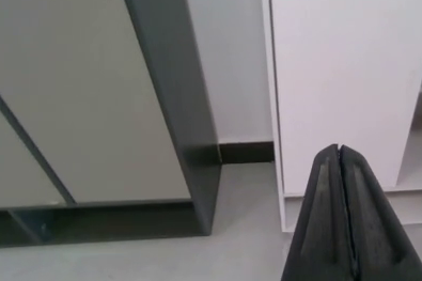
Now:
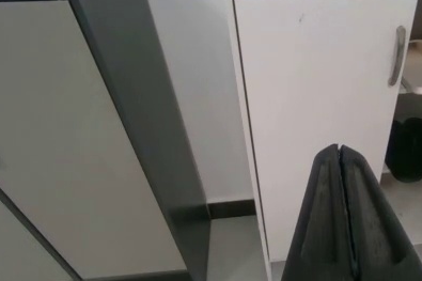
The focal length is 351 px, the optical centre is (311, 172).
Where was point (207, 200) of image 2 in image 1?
[219, 140]
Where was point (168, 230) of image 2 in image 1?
[172, 141]
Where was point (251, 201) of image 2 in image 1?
[270, 144]
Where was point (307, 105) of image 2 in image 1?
out of view
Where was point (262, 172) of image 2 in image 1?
[282, 65]
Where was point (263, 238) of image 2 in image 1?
[279, 161]
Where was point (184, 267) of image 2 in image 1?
[189, 196]
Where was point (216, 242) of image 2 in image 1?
[227, 185]
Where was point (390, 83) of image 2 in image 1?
out of view
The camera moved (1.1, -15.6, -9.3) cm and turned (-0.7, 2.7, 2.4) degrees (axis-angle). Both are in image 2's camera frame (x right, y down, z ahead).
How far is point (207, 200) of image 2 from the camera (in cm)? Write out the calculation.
Match in image 1: (219, 140)
Lens distortion: small
With the camera's turn undone = (219, 140) rotated by (0.7, -2.7, -2.4) degrees = (200, 139)
Parallax in y = 139 - 200 = -61 px
Pixels from centre = 139 - 172 = -33 px
Depth = (focal length · move down - pixels from centre · move ahead) / parallax = (351 · (-15.6) - (-33) · (-9.3)) / (-61) = (-5475.6 - 306.9) / (-61) = -5782.5 / (-61) = 94.8 cm
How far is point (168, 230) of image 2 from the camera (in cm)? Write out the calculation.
Match in image 1: (172, 141)
Lens distortion: small
With the camera's turn undone = (172, 141) rotated by (0.7, -2.7, -2.4) degrees = (151, 142)
Parallax in y = 142 - 230 = -88 px
Pixels from centre = 142 - 172 = -30 px
Depth = (focal length · move down - pixels from centre · move ahead) / parallax = (351 · (-15.6) - (-30) · (-9.3)) / (-88) = (-5475.6 - 279) / (-88) = -5754.6 / (-88) = 65.4 cm
